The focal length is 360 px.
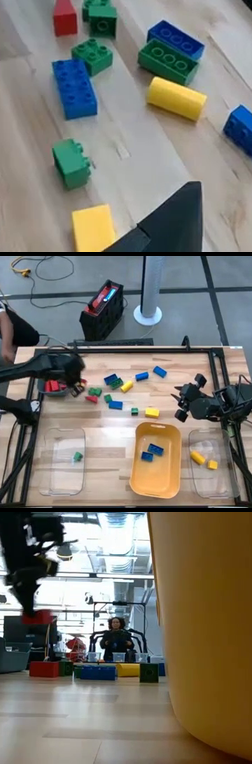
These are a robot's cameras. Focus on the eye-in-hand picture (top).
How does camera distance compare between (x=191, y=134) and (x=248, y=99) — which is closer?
(x=191, y=134)

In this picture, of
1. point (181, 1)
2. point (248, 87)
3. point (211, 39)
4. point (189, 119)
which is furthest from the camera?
point (181, 1)

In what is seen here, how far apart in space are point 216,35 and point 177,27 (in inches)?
2.13

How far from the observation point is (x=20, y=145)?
1.200 ft

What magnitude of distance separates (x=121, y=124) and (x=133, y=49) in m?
0.117

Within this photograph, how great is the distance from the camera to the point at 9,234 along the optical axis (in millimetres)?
315

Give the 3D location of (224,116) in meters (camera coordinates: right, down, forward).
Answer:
(0.112, -0.011, 0.401)

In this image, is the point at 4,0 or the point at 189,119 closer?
the point at 189,119

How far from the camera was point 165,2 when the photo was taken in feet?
1.695

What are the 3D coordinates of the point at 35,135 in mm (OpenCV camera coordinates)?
(-83, 9, 373)

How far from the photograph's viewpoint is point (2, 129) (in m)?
0.375

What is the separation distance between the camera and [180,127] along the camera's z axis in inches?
15.31

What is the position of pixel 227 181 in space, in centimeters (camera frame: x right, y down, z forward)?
(10.2, 5.7, 35.2)

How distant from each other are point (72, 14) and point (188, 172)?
9.13 inches

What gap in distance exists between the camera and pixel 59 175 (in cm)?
34.8

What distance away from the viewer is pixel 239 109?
366 millimetres

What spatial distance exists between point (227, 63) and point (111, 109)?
0.169m

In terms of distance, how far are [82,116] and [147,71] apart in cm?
10.1

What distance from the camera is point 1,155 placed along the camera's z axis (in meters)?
0.358

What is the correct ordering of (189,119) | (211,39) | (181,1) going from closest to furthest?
(189,119), (211,39), (181,1)

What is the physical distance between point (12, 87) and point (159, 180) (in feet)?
0.595

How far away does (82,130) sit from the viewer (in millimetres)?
379
